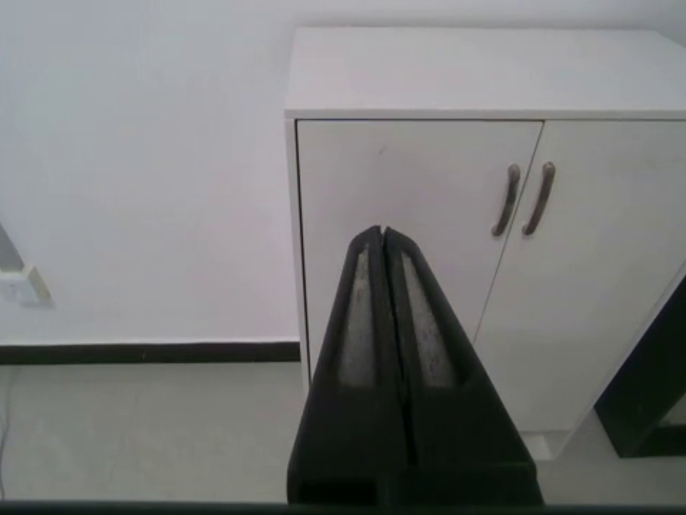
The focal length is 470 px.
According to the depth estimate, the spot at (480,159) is 0.442 m from the camera.
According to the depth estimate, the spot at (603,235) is 0.518 m from the camera.
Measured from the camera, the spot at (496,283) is 0.561 m away.
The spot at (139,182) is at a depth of 0.747 m.
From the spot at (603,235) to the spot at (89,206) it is 0.757 m.
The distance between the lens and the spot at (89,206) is 0.772 m.
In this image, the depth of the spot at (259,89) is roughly 0.653 m.
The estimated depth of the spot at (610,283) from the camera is 0.570 m.
